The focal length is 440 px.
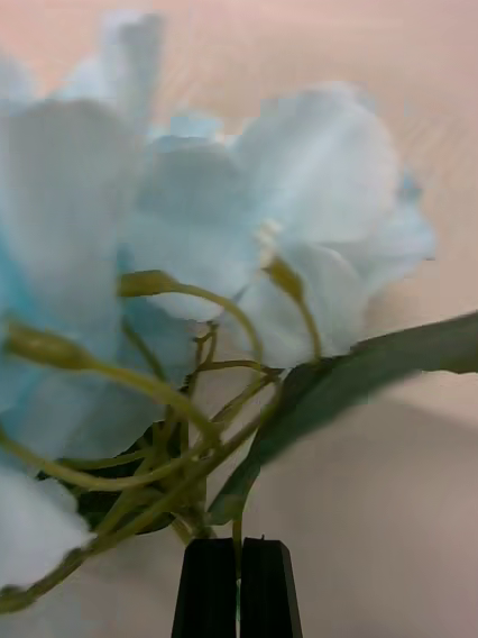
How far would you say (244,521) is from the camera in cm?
13.9

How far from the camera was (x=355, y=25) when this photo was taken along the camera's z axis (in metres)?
0.142

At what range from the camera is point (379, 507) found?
0.140 m

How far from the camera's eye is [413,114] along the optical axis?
141 mm

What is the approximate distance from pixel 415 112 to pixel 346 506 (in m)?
0.128

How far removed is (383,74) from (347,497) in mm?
136

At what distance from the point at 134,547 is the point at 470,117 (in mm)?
176

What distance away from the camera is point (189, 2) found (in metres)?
0.146

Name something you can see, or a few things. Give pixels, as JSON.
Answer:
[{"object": "pale blue flower", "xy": [141, 255]}]

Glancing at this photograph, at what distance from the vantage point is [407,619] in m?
0.139

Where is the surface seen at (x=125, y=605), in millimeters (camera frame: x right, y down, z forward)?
(-38, 96, 143)

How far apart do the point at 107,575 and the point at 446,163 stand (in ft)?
0.574

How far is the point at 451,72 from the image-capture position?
0.461ft

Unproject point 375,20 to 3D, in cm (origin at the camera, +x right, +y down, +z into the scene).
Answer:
(4.3, -9.5, 14.2)

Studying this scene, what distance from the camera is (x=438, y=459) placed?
0.458 feet
